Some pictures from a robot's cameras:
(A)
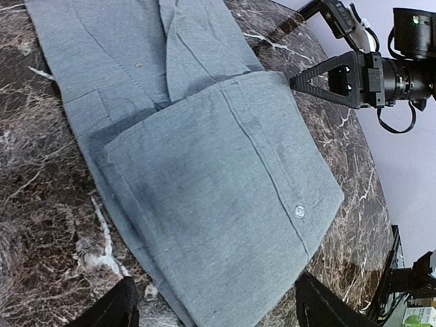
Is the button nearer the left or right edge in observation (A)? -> Right
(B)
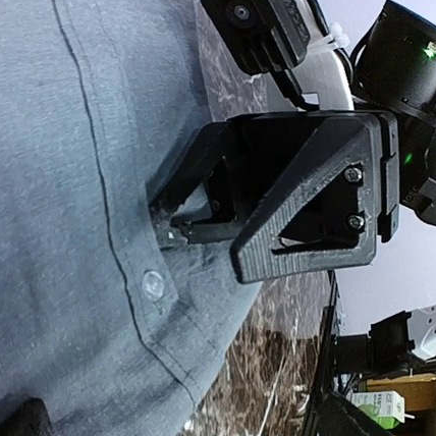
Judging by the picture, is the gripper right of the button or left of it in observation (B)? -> Right
